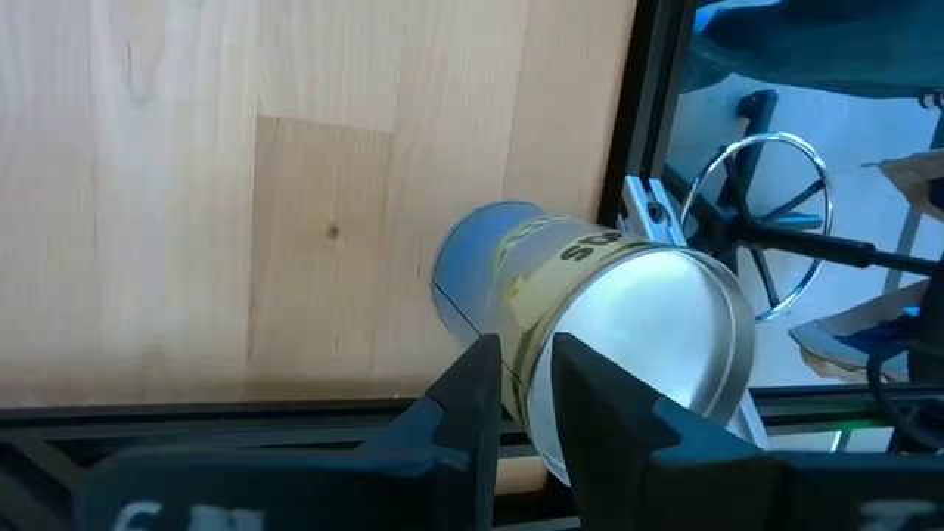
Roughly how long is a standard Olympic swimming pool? 50 metres
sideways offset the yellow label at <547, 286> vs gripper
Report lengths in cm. Right: 0.8 centimeters.
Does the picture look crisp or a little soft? a little soft
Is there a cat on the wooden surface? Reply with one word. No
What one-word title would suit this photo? Gripping
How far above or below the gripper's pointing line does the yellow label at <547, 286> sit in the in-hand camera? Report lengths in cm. Up: 1.0 centimeters.
